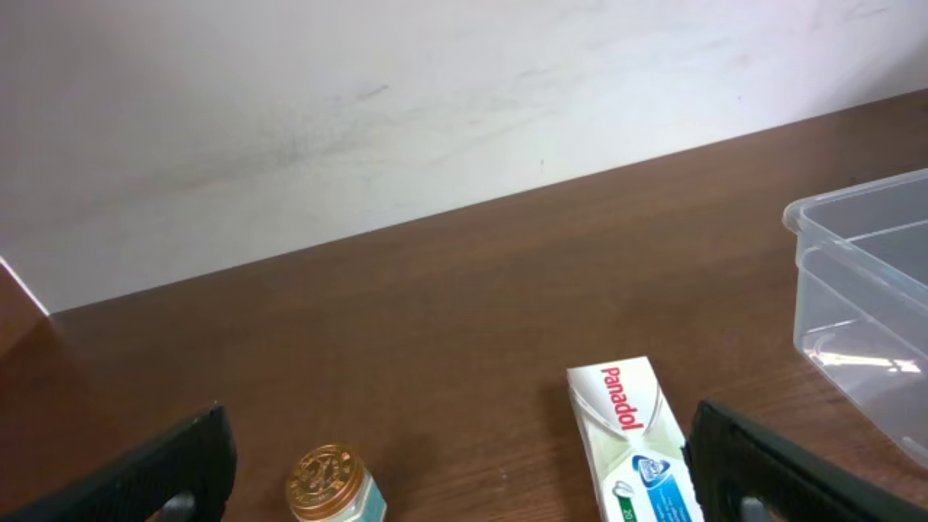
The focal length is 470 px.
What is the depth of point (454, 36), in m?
0.541
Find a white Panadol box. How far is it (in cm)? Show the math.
Location: (638, 442)
Edges: (586, 457), (682, 433)
Size in the image = sqrt((682 - 586)**2 + (457 - 433)**2) = 99 px
True size ~ 5.1 cm
Depth = focal length * true size / size in the image = 470 * 5.1 / 99 = 24.2 cm
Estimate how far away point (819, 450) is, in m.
0.247
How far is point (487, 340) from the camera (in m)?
0.389
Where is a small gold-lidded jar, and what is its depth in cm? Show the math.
Location: (331, 486)
Edges: (286, 482), (374, 482)
Size in the image = 374 - 286 = 88 px
True size ~ 4.5 cm
Depth = focal length * true size / size in the image = 470 * 4.5 / 88 = 24.0 cm
